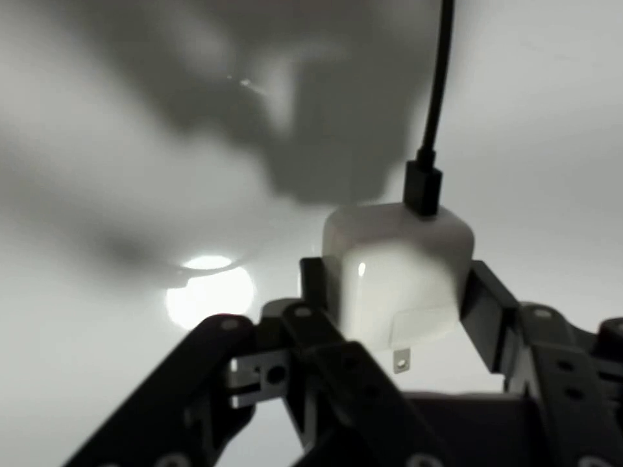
true width of the white charger adapter at [395, 253] = 44 mm.
estimated depth of the white charger adapter at [395, 253] = 141 mm.
